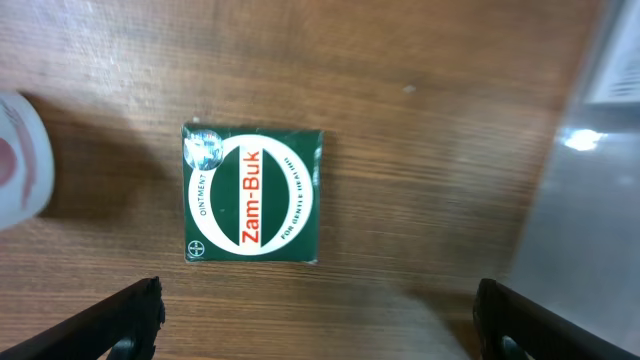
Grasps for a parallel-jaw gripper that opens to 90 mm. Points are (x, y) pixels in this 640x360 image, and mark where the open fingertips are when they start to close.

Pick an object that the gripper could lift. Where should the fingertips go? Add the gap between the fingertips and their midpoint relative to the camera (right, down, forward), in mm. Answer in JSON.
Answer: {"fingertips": [[170, 186], [335, 191]], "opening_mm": 83, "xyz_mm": [-34, 4, 167]}

